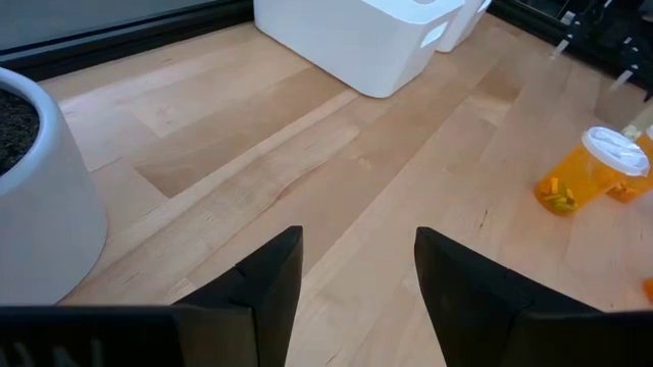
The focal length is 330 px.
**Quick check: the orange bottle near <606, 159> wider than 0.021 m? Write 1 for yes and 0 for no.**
1

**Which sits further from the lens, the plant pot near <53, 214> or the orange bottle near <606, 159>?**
orange bottle

